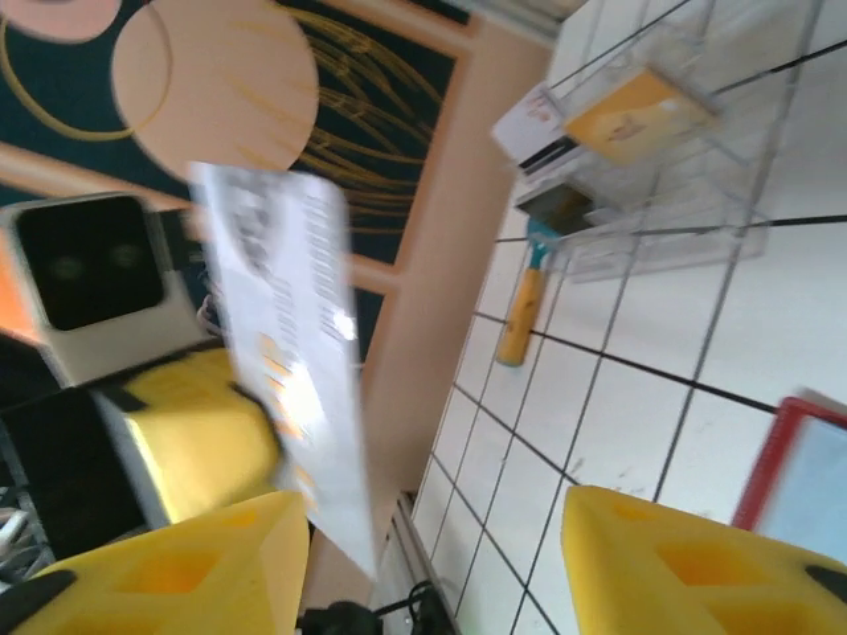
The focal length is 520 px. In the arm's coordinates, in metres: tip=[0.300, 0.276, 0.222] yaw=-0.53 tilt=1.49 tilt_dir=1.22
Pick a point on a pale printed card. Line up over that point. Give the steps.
Pale printed card: pixel (285, 344)
Going straight down, the gripper lands: right of the picture
Gap right in the picture ~ 0.001 m
Gap up in the picture ~ 0.030 m
Picture right, in the arm's axes = (cos(yaw), sin(yaw)) = (cos(-0.53), sin(-0.53)) = (0.863, -0.506)
Picture up, in the arm's axes = (-sin(yaw), cos(yaw)) = (0.506, 0.863)
Move = gap right * picture right + gap up * picture up = 0.001 * (0.863, -0.506) + 0.030 * (0.506, 0.863) = (0.016, 0.025) m
Goal = tip + move = (0.300, 0.276) + (0.016, 0.025) = (0.316, 0.301) m
Length of the move = sqrt(0.016**2 + 0.025**2) = 0.030 m
Lined up before the move (within 0.02 m)? 0.030 >= 0.02, so no
